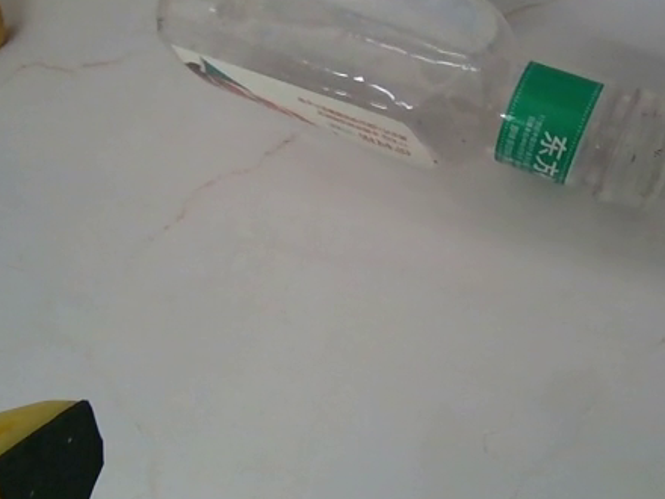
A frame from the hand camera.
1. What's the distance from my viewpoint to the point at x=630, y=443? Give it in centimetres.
20.3
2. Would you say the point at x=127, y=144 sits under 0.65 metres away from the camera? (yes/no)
Yes.
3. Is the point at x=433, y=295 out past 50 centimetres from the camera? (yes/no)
No.
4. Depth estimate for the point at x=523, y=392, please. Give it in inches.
8.7
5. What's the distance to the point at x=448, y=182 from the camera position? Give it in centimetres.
25.0
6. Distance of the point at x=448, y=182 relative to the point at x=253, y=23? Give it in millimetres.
102
